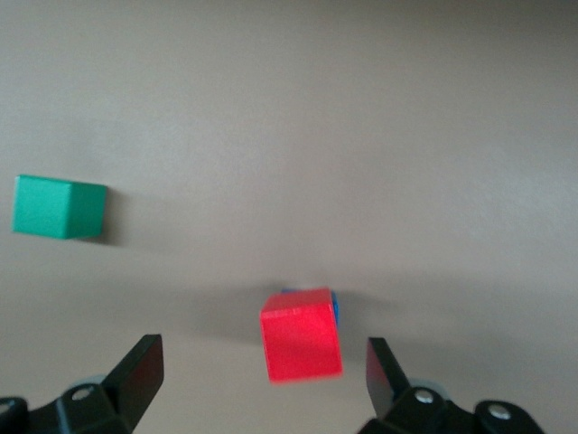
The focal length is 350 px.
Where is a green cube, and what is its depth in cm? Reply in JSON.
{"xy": [58, 206], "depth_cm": 28.8}
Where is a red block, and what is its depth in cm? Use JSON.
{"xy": [301, 334], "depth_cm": 23.5}
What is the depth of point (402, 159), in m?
0.316
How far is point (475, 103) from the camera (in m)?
0.311
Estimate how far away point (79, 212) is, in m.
0.303
